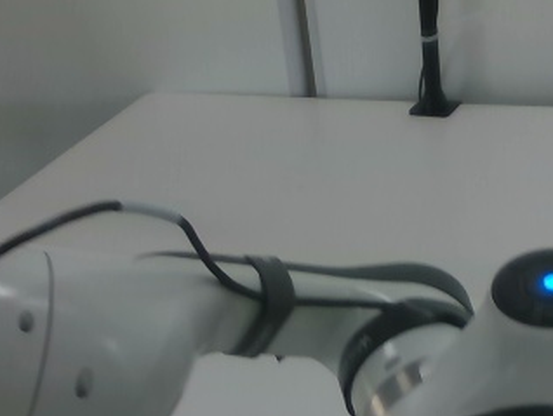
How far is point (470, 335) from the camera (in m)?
0.60
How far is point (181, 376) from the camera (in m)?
0.54
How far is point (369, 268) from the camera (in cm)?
68.7
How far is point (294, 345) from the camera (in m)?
0.67
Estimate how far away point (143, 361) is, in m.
0.51
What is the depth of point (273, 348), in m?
0.67
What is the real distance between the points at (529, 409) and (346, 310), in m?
0.14
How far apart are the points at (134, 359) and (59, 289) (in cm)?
4.8
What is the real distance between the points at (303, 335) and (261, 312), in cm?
4.1
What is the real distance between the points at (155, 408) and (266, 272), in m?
0.15
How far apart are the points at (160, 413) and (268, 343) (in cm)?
14.6
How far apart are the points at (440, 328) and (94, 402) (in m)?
0.24
